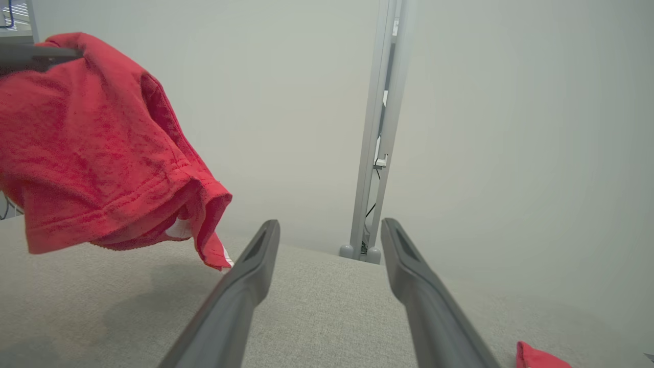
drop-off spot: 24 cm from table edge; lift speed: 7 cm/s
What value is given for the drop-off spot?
The drop-off spot is given as 24 cm from the table edge.
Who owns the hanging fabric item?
Can't tell from the photo.
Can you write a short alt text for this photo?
A red cloth item hangs from a dark gripper above a grey surface, with pale panels behind.
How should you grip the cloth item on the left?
Pinch a fold of fabric firmly.
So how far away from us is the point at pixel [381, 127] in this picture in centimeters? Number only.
59.2
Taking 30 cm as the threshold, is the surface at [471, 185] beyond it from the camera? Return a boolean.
True
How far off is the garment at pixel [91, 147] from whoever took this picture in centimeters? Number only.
15.2
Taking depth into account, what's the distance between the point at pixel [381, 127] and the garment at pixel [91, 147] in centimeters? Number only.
53.8
